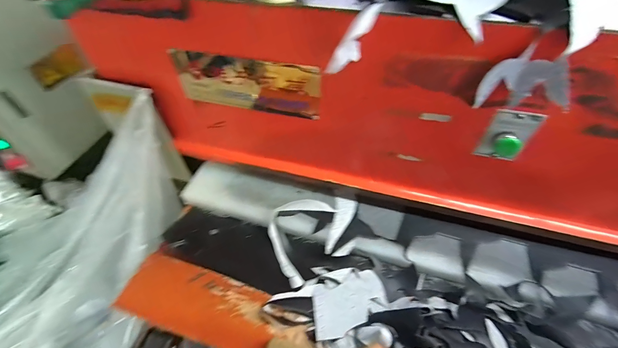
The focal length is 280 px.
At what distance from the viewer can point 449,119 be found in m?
0.427

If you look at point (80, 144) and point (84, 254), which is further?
point (80, 144)

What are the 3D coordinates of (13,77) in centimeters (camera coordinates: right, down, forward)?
(-79.5, -25.9, 74.3)

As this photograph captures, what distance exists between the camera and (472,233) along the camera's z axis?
56.7 centimetres

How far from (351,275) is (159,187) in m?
0.446

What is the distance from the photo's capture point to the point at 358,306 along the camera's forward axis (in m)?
0.486

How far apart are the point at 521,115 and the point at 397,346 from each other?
0.397 metres

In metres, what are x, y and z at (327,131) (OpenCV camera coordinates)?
(0.041, -0.092, 0.606)

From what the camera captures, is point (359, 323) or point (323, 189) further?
point (323, 189)

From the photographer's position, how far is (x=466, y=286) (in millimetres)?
507

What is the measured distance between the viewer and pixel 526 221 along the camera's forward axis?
20.20 inches

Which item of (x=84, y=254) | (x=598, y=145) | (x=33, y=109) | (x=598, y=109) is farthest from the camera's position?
(x=33, y=109)

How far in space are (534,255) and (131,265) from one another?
811mm

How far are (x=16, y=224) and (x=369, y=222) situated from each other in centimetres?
110.7

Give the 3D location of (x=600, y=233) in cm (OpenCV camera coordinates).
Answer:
(49.5, 10.1, 48.6)

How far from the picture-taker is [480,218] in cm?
54.1

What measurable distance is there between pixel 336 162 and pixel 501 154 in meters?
0.331

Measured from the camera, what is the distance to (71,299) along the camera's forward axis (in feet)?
1.810

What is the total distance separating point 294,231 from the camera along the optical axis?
0.593m

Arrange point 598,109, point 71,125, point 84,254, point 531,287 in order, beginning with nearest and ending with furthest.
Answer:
point 598,109 < point 531,287 < point 84,254 < point 71,125

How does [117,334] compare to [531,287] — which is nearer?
[531,287]

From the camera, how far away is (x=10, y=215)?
2.882 feet

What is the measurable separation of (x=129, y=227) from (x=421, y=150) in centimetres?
60.6
